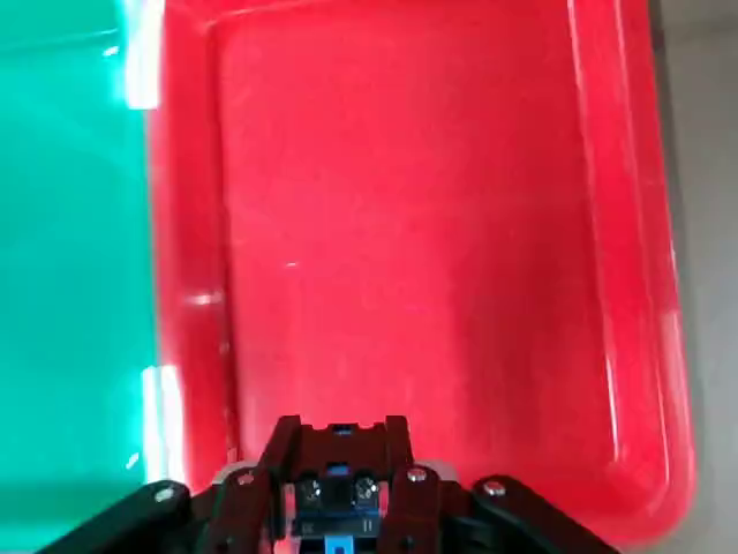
How far is point (135, 380) from where the picture was taken? Roughly is fine. Tell me briefly.
Looks like 0.27 meters.
Measure how far point (115, 284) and point (25, 90) are from each other. Roughly is fine. Tell me briefly.
Looks like 0.14 meters.
What's the distance to point (712, 254) from the camera position? Roughly is fine. Tell me briefly.
Its depth is about 0.23 meters.
Checking: how far is point (115, 284) from my camera right now? Roughly is fine. Tell me briefly.
The depth is 0.27 meters.
Given point (25, 90) and point (594, 489), return the one farther from the camera. Tell me briefly.
Point (25, 90) is further away.
